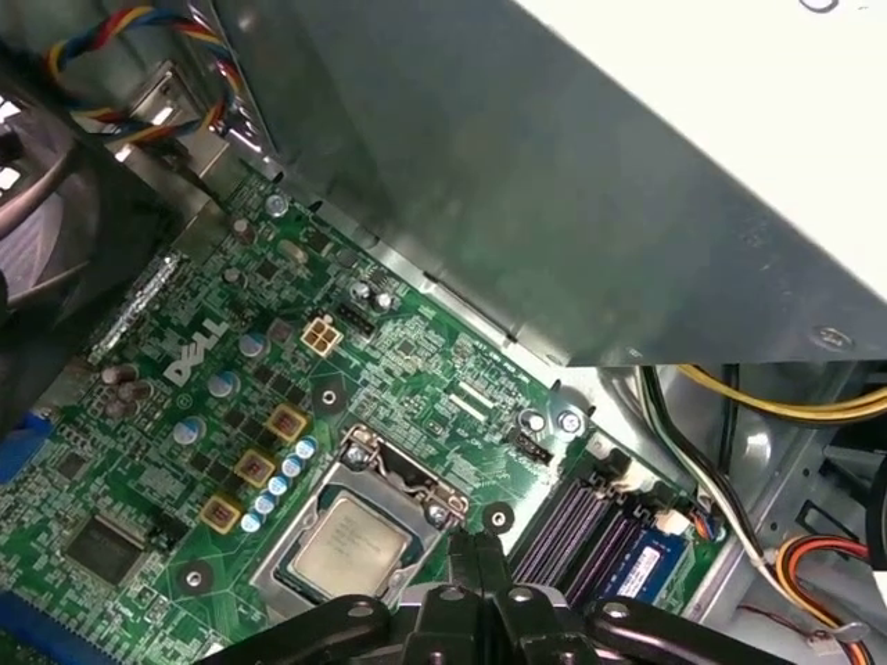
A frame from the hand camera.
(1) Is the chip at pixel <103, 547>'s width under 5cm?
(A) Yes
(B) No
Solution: (A)
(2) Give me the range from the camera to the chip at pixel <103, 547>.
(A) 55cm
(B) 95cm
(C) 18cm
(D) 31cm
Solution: (C)
